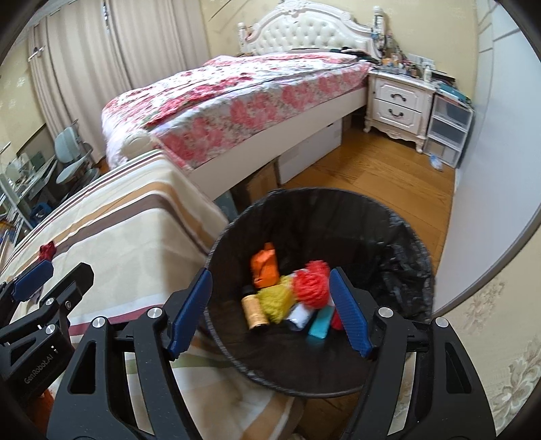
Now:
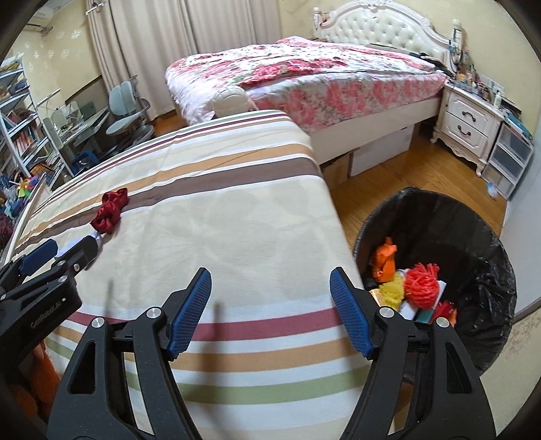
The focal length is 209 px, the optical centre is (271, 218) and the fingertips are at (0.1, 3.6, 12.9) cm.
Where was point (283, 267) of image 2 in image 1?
[118, 284]
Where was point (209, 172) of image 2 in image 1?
[95, 220]
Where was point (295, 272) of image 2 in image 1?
[122, 286]
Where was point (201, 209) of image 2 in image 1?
[88, 250]
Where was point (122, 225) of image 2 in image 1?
[52, 269]
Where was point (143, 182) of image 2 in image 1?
[64, 234]
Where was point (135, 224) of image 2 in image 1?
[58, 267]
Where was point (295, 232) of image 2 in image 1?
[128, 257]
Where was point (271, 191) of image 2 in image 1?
[123, 228]
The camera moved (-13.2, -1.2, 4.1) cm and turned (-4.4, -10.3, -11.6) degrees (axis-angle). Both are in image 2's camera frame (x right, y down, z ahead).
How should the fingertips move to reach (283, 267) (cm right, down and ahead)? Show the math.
Match in image 1: (118, 284)
Lens distortion: too large to triangulate
Depth by eye ≈ 13.7 cm
Right of the camera = (x - centre x) × depth / focal length = (283 - 271) × 13.7 / 209 = 0.8 cm
Down from the camera = (y - centre y) × depth / focal length = (267 - 218) × 13.7 / 209 = 3.2 cm
From the fingertips = (right, down, depth) - fingertips = (0.8, 3.2, 13.7) - (0.1, 3.6, 12.9) = (0.7, -0.4, 0.8) cm
Is that point where the fingertips would close? maybe
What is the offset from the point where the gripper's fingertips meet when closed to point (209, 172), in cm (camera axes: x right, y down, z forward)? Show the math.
Match in image 1: (95, 220)
Lens distortion: too large to triangulate
Depth by eye ≈ 21.7 cm
Right of the camera ≈ -6.8 cm
Down from the camera ≈ -5.0 cm
From the fingertips = (right, down, depth) - fingertips = (-6.8, -5.0, 21.7) - (0.1, 3.6, 12.9) = (-6.9, -8.6, 8.8) cm
Is that point where the fingertips would close? no
